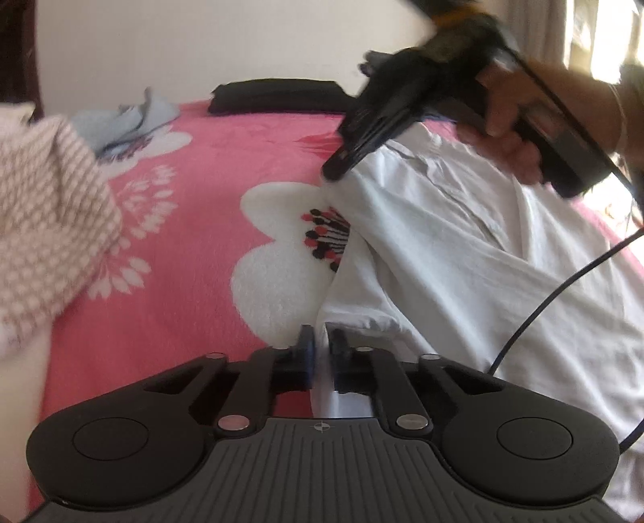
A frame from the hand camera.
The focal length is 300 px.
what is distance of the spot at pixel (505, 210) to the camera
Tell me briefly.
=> Its depth is about 29.0 centimeters.
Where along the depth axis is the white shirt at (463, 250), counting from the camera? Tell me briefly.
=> It's roughly 20.7 centimeters from the lens.
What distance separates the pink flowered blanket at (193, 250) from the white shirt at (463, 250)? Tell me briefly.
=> Best guess: 19.7 centimeters.
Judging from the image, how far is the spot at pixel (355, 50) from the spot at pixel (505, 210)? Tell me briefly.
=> Best guess: 126.5 centimeters.
